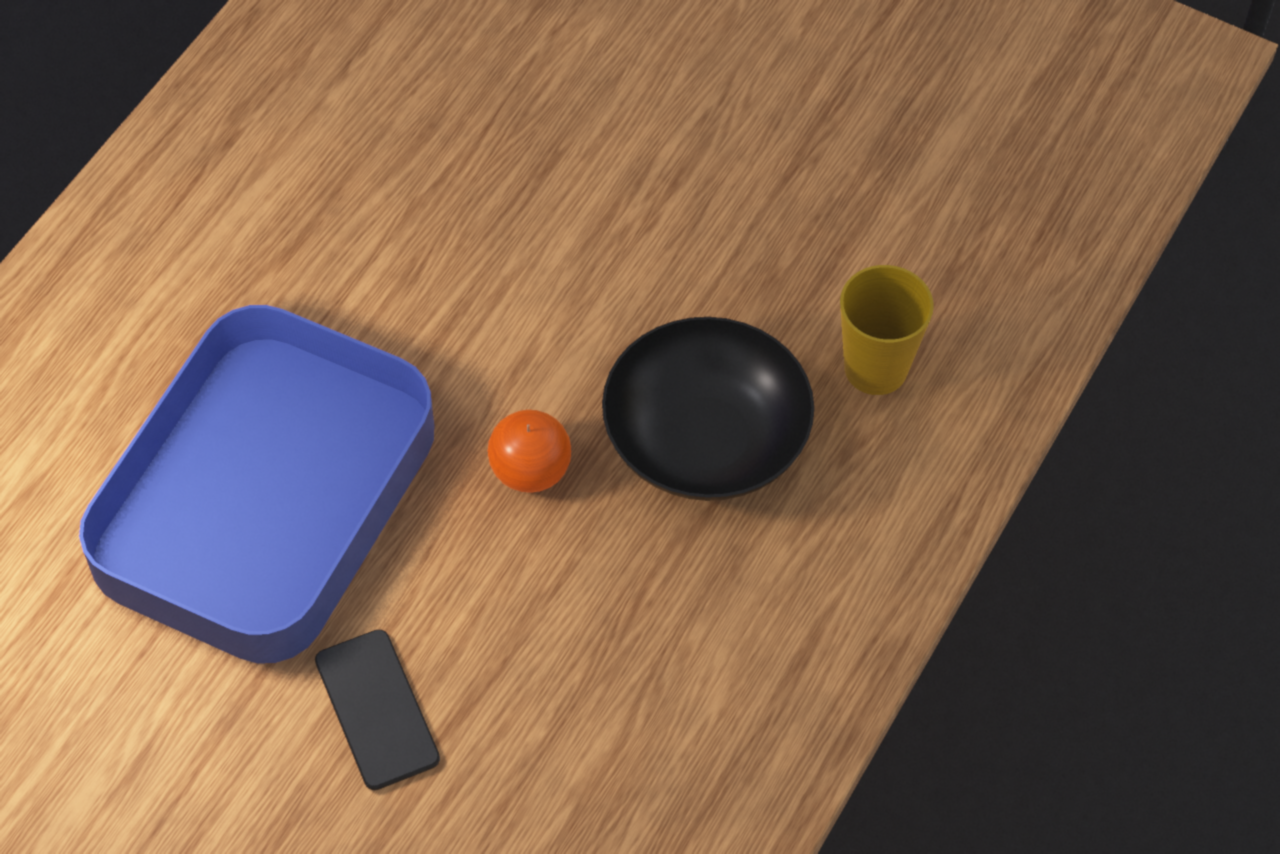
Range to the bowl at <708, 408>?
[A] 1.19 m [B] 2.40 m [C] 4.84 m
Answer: [B] 2.40 m
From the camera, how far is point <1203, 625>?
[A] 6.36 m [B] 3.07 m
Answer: [B] 3.07 m
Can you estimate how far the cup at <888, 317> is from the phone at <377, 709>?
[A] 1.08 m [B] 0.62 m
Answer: [B] 0.62 m
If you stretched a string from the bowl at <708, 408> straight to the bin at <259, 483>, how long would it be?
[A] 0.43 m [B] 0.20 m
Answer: [A] 0.43 m
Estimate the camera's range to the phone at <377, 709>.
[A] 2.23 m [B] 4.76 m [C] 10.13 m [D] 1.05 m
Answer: [A] 2.23 m
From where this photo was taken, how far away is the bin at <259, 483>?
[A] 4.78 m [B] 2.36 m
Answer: [B] 2.36 m
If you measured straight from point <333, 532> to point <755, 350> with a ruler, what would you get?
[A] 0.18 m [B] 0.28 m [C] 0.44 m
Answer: [C] 0.44 m
